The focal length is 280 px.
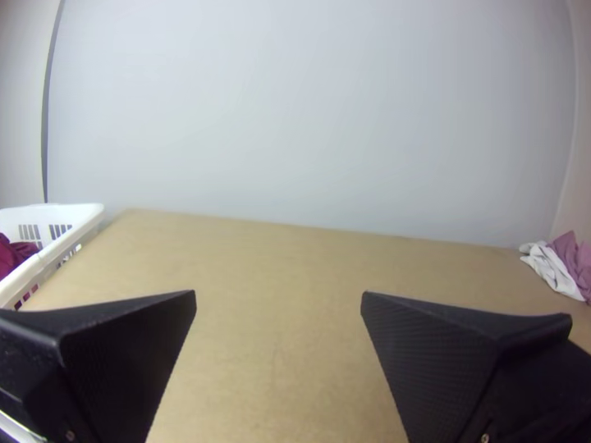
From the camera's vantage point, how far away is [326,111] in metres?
0.624

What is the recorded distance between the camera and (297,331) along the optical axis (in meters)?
0.283

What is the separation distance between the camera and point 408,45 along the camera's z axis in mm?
578

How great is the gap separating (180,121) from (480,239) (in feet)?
3.110

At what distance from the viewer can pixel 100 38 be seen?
0.485 metres

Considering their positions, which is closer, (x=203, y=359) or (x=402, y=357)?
(x=402, y=357)

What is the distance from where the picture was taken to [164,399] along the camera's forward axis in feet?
0.565

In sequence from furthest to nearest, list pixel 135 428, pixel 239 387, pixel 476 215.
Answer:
1. pixel 476 215
2. pixel 239 387
3. pixel 135 428

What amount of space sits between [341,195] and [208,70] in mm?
438

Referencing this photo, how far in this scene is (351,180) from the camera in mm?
686

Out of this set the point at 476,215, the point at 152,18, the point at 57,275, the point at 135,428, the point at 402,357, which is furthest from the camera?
the point at 476,215

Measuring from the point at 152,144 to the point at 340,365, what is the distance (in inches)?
24.45

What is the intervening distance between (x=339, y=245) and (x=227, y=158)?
0.329m

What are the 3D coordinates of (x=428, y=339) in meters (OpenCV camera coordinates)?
(0.036, 0.031, 0.065)

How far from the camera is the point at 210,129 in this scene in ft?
2.001

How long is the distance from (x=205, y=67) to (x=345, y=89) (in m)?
0.328

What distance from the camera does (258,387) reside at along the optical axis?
8.09 inches

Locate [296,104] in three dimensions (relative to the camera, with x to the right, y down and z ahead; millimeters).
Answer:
(5, -268, 612)

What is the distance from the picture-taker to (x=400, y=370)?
7.8 cm

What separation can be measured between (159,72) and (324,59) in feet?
1.277

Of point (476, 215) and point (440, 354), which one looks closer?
point (440, 354)

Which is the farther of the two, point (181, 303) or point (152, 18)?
point (152, 18)

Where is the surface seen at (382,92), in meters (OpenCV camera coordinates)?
(0.214, -0.314, 0.617)
